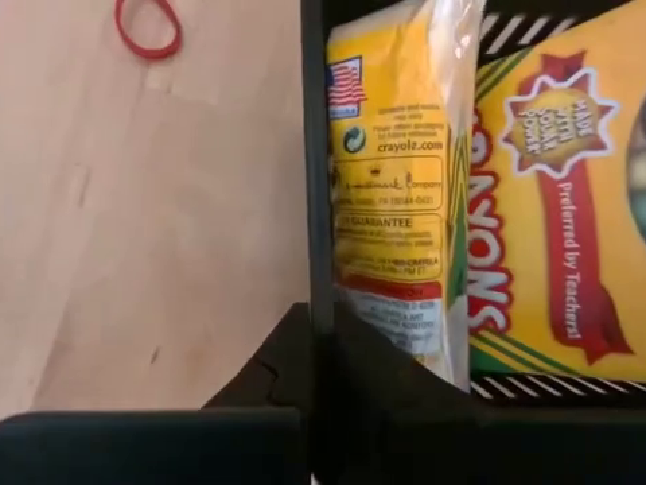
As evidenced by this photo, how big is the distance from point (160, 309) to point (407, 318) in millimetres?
75

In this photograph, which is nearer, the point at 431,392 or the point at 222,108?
the point at 431,392

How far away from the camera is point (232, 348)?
0.134 metres

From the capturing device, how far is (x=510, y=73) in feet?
0.482

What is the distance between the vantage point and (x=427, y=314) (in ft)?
0.343

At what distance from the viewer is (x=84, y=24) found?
137 millimetres

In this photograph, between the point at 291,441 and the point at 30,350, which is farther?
the point at 30,350

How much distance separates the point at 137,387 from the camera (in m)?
0.128

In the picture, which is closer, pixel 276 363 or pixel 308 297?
pixel 276 363

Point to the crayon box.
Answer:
(553, 202)

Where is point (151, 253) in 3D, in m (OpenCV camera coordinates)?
(-0.054, 0.004, 0.133)

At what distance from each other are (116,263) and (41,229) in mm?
26

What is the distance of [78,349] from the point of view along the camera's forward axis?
0.126 meters

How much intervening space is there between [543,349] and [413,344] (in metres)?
0.061

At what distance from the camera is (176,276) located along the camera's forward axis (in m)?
0.134

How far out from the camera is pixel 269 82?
146 mm

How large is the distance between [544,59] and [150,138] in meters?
0.128

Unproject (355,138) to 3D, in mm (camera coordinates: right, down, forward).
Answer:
(8, -25, 108)
